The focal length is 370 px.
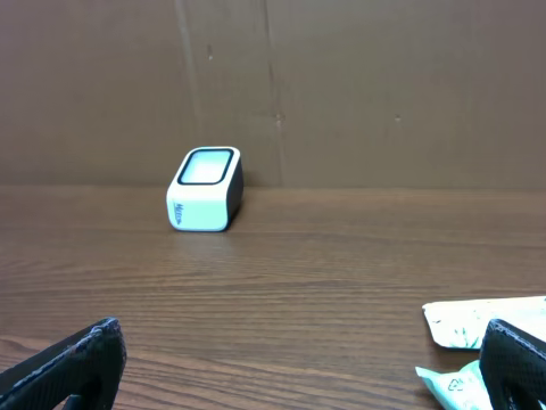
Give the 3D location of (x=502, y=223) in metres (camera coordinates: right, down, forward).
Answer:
(0.308, 0.025, 0.472)

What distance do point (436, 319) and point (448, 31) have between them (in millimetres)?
400

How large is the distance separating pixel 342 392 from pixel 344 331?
0.206 feet

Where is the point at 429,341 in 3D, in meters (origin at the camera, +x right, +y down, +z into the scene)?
(0.138, 0.120, 0.314)

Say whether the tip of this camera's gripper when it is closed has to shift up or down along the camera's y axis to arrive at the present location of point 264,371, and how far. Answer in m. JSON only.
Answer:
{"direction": "down", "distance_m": 0.104}

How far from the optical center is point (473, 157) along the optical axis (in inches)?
21.77

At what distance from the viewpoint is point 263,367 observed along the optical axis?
12.32 inches

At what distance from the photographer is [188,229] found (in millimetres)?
541

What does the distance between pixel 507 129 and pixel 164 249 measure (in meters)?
0.525

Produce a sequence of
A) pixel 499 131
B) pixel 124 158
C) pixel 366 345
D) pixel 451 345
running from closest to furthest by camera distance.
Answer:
pixel 451 345 → pixel 366 345 → pixel 499 131 → pixel 124 158

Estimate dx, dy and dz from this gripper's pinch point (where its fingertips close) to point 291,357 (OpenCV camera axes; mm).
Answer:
(10, 97, 224)

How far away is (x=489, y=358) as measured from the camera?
0.285ft

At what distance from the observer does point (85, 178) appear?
775 mm

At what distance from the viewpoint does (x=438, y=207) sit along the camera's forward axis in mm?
530

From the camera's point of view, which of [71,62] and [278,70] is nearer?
[278,70]

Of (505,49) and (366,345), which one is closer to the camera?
(366,345)

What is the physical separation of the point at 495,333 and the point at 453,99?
528mm

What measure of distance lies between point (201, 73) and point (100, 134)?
0.817 ft

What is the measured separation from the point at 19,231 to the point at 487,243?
0.683m

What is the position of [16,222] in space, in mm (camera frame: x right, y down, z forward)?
(-424, 29, 640)

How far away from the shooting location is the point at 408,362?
0.297 m

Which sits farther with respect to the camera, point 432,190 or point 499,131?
point 432,190

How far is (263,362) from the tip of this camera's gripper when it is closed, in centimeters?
24.4

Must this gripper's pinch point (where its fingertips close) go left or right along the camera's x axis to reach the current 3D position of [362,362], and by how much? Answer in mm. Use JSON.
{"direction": "right", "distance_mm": 68}

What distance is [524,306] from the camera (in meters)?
0.300

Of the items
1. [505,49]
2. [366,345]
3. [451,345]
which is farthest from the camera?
[505,49]

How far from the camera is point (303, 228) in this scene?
1.709 ft
